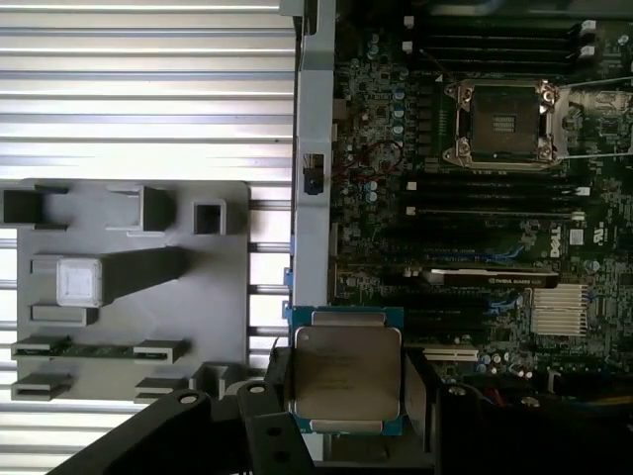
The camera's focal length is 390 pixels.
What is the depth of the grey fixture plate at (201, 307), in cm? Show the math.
Actual size: about 21.6 cm
Edge pixels: (18, 289), (247, 291)
Size in pixels = sqrt((247 - 18)^2 + (291 - 289)^2) = 229 px
Distance = focal length * actual size / size in pixels = 390 * 21.6 / 229 = 36.8 cm
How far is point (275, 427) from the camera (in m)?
0.091
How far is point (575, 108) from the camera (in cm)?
33.4
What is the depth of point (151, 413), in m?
0.095
